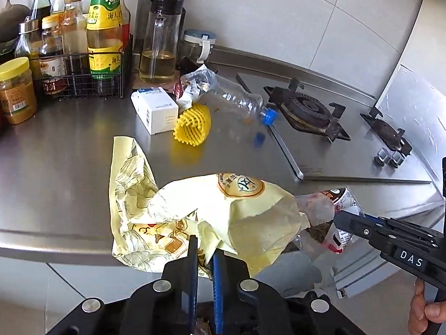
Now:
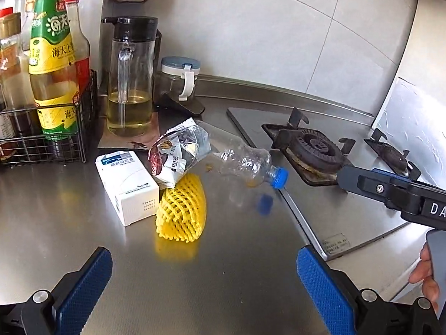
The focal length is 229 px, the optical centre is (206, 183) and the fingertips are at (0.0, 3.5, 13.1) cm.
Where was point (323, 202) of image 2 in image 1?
[306, 143]
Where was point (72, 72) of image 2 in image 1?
[120, 32]
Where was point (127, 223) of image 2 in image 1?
[153, 132]
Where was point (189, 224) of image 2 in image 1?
[196, 130]
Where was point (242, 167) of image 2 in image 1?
[239, 105]
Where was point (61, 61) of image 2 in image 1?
[114, 22]
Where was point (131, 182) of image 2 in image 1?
[159, 102]
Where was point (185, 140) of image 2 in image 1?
[200, 82]
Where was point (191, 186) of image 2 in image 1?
[201, 110]
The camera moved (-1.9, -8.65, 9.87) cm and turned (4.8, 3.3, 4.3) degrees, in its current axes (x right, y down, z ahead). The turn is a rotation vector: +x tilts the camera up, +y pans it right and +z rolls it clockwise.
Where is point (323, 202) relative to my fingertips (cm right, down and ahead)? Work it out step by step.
In image 1: (306, 143)
Lens distortion: too large to triangulate
Estimated depth ≈ 32.3 cm
Right of the camera ≈ 18.3 cm
Down from the camera ≈ 3.0 cm
From the fingertips = (right, down, depth) − fingertips = (18.3, 3.0, 32.3) − (0.0, 3.5, 13.1) = (18.3, -0.5, 19.2) cm
If I closed now, would that point be between the fingertips? no
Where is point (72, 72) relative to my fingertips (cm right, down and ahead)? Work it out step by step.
In image 1: (120, 32)
Lens distortion: large, but it has little effect on this depth
Without the rotation = (120, 32) rotated by (-4.8, -3.3, -4.3) degrees = (99, 62)
Shift in x = 99 − 72 = 27 px
Pixels from centre = 99 − 206 = -107 px
Depth = (focal length × move right − pixels from centre × move ahead) / shift = (229 × (-1.9) − (-107) × 9.87) / 27 = (-435.1 − (-1056.09)) / 27 = 620.99 / 27 = 23.0 cm
Right of the camera ≈ -17.0 cm
Down from the camera ≈ -14.1 cm
From the fingertips = (right, down, depth) − fingertips = (-17.0, -14.1, 23.0) − (0.0, 3.5, 13.1) = (-17.0, -17.6, 9.9) cm
If I closed now, would that point be between the fingertips? no
